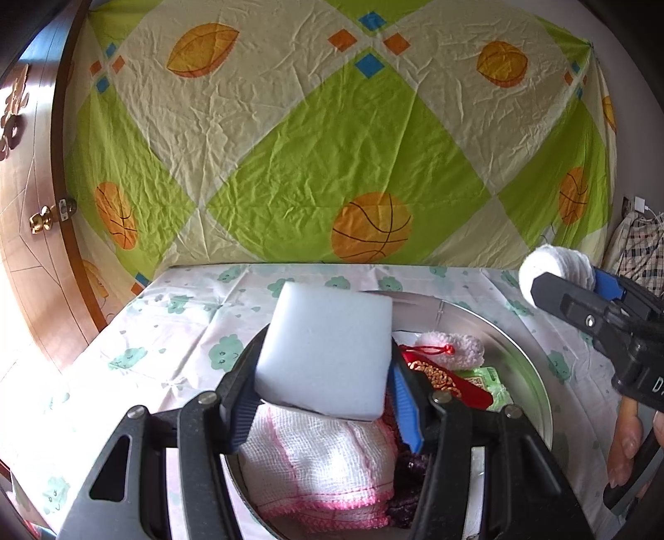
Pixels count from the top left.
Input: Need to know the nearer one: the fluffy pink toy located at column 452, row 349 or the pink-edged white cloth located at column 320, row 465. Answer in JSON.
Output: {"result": "pink-edged white cloth"}
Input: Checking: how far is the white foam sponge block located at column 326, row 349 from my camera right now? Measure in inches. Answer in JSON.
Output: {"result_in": 4.0}
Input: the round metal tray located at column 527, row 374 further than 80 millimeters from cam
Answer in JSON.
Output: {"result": true}
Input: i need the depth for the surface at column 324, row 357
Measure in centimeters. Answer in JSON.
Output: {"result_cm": 9.8}
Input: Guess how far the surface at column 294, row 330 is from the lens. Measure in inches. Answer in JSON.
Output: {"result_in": 4.1}
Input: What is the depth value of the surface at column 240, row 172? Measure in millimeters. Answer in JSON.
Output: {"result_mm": 385}
